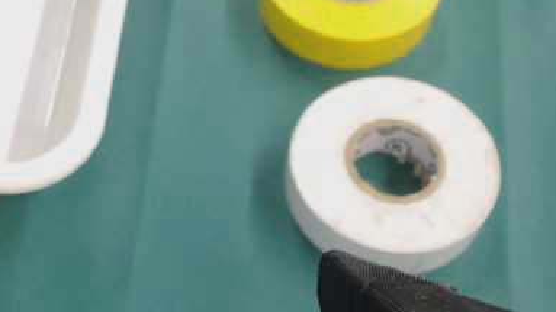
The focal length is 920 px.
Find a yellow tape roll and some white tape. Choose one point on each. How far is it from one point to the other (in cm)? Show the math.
Yellow tape roll: at (336, 31), depth: about 37.2 cm
White tape: at (410, 119), depth: about 35.2 cm
Gap in the image plane: about 4.5 cm
Depth gap = 37.2 - 35.2 = 2.0 cm
Straight-line distance = sqrt(gap in the image plane^2 + depth gap^2) = sqrt(4.5^2 + 2.0^2) = 4.9 cm
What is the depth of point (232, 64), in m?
0.39
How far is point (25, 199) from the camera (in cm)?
35.6
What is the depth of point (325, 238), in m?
0.34
